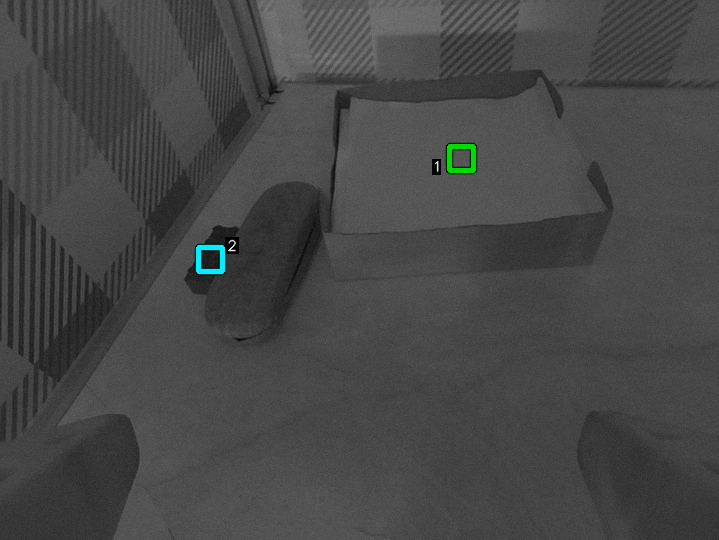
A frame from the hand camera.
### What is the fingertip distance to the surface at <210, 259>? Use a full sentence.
The gap from the gripper tips to the surface at <210, 259> is around 308 mm.

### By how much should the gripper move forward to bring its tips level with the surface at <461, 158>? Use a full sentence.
Along the tool axis, the surface at <461, 158> sits beyond the tool tip by 336 mm.

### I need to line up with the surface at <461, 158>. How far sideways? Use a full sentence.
Laterally, the surface at <461, 158> lies away from the gripper tips by 98 mm right.

